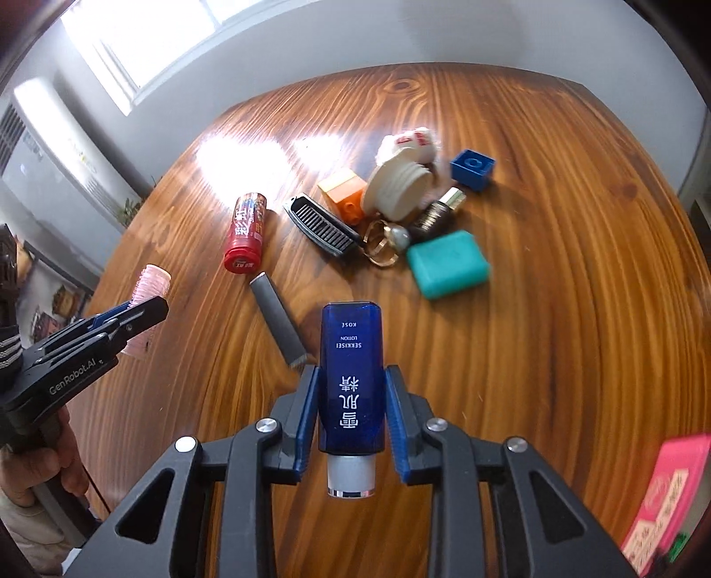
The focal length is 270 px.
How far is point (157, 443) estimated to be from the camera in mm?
191

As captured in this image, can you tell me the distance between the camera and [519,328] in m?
0.16

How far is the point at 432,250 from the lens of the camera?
0.18m

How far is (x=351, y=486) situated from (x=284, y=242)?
0.21 metres

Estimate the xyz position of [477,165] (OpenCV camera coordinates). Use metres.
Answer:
(0.115, -0.125, 0.206)

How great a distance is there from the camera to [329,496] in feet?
0.47

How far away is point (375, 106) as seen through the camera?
1.119 ft

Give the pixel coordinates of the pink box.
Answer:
(667, 485)

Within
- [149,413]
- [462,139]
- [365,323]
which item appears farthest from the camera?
[462,139]

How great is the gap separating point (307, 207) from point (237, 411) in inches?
7.16

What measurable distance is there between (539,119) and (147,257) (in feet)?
2.02

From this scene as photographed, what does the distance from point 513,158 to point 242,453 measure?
324 mm

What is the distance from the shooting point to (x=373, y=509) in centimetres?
13.2

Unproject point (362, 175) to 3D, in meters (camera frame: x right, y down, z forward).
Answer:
(0.013, -0.133, 0.263)

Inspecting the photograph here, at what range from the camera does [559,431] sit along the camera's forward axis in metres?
0.12

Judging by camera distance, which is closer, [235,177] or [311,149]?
[311,149]

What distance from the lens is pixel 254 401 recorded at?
0.607 ft

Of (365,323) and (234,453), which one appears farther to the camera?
(365,323)
